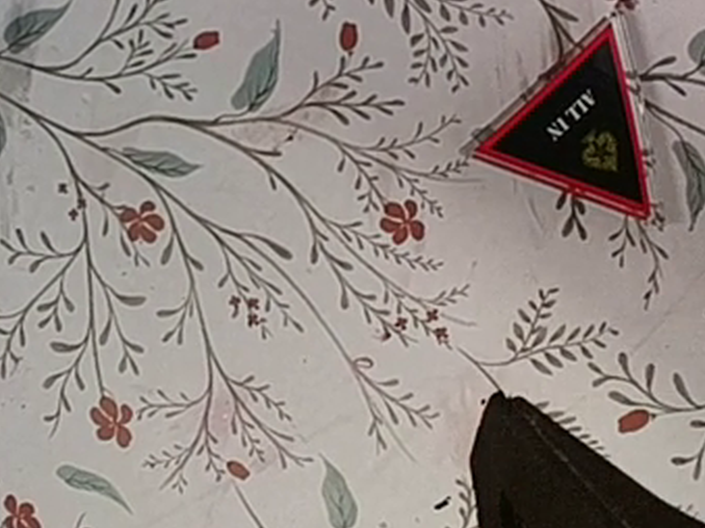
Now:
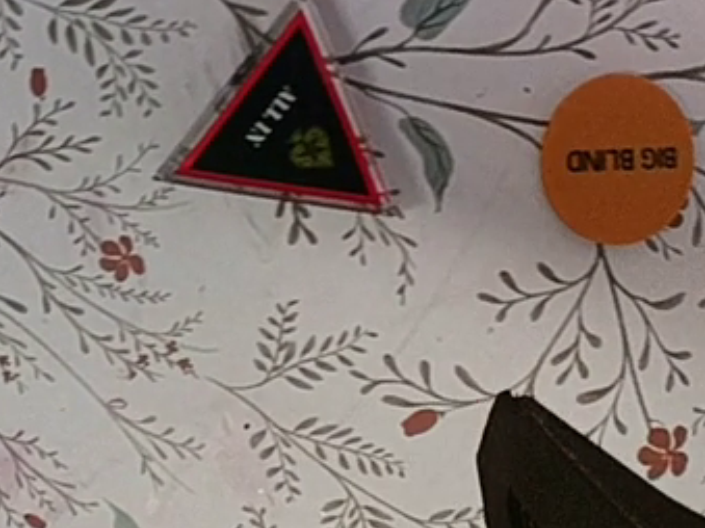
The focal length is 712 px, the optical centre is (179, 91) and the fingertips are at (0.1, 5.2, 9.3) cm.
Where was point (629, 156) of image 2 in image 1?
out of view
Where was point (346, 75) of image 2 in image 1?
[641, 92]
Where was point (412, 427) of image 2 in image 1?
[626, 424]
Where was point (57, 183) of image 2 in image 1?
[351, 138]
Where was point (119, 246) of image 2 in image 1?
[403, 209]
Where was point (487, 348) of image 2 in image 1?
[703, 362]
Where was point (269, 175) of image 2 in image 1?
[560, 168]
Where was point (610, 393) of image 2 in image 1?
out of view
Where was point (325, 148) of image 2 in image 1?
[612, 154]
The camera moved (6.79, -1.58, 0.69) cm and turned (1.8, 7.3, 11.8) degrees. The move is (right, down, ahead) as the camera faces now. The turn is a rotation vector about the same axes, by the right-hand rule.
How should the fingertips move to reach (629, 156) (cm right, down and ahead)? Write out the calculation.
Match in image 1: out of view, so can't triangulate
Estimated depth ~ 17.3 cm
Right of the camera ~ 12.7 cm
Down from the camera ~ 1.8 cm
Offset = (right, down, depth) - fingertips = (12.7, 1.8, 17.3) - (0.1, 5.2, 9.3) = (12.6, -3.4, 8.0) cm
Between the fingers? no
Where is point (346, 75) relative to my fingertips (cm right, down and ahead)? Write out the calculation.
Match in image 1: (641, 92)
Lens distortion: too large to triangulate
Estimated depth ~ 20.1 cm
Right of the camera = (x - centre x) * depth / focal length = (346 - 179) * 20.1 / 712 = 4.7 cm
Down from the camera = (y - centre y) * depth / focal length = (75 - 91) * 20.1 / 712 = -0.5 cm
Offset = (right, down, depth) - fingertips = (4.7, -0.5, 20.1) - (0.1, 5.2, 9.3) = (4.6, -5.7, 10.8) cm
Between the fingers? no
